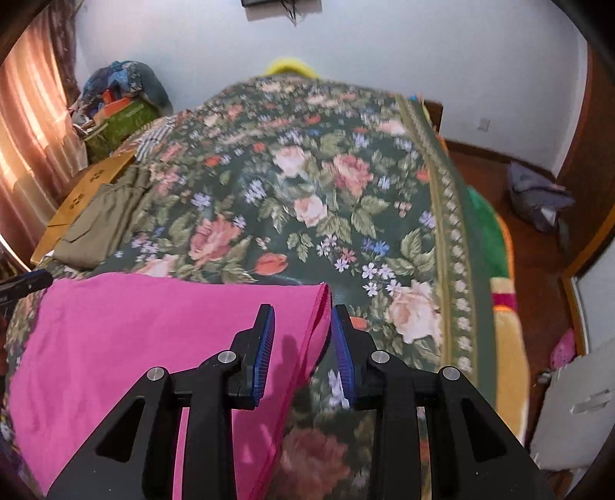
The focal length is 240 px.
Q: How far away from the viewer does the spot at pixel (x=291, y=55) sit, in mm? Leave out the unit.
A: 998
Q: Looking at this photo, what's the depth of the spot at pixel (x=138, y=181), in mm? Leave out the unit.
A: 346
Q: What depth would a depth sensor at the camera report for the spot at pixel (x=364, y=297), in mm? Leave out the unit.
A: 191
